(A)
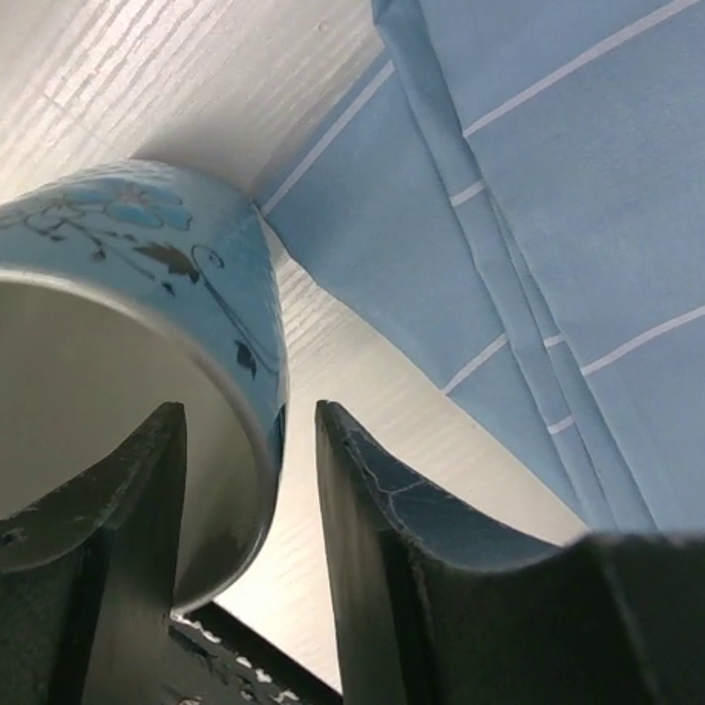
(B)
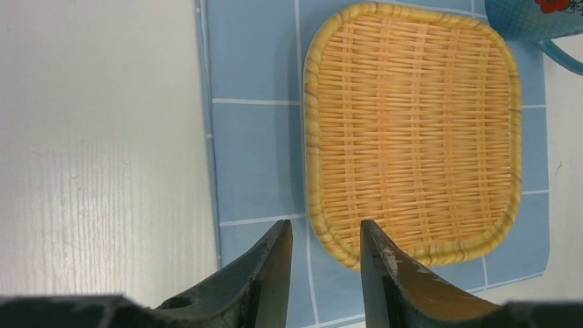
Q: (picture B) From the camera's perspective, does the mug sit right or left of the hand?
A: Right
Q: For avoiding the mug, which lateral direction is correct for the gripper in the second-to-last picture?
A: Right
